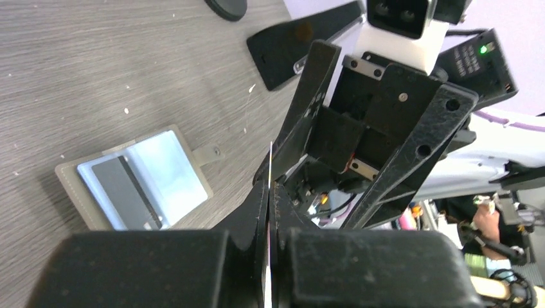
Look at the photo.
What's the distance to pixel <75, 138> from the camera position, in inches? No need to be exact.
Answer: 10
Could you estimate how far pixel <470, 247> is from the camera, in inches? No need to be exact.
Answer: 51
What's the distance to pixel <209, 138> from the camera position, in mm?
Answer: 389
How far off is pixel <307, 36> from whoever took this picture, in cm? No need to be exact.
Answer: 47
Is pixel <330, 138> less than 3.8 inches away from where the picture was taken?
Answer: no
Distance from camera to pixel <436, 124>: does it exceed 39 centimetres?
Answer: no
